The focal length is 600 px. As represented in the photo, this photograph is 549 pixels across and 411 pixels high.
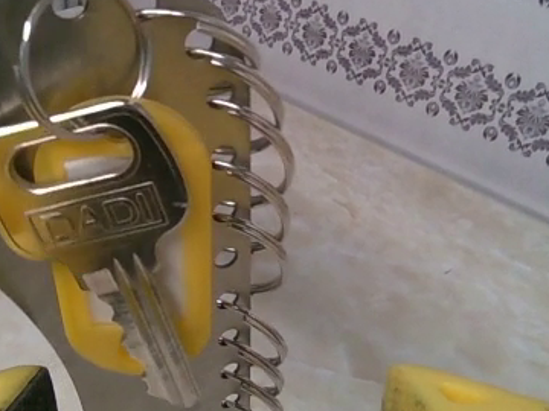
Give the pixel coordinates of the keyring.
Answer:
(109,191)

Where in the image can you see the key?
[116, 254]

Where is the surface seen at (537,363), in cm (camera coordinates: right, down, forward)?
(17.6, 10.6, 42.8)

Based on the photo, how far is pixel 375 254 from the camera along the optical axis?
0.49 meters

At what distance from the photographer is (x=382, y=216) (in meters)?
0.53

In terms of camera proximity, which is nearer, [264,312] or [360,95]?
[264,312]

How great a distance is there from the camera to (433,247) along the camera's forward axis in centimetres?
50.9

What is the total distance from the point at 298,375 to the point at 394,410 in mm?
304

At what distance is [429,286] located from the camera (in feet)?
1.54

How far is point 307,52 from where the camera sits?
0.67m

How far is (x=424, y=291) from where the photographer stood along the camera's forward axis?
466 mm

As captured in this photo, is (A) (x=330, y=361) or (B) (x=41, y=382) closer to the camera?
(B) (x=41, y=382)

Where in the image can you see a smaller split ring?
(55, 47)

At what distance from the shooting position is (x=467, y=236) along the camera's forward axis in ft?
1.73

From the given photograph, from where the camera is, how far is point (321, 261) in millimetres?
473

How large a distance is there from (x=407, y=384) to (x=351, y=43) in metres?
0.58

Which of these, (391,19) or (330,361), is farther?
(391,19)

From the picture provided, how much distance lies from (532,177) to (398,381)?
0.55 metres

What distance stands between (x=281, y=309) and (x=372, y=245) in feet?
0.36

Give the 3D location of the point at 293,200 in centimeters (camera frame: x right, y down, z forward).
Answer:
(1.6, -0.5, 53.0)
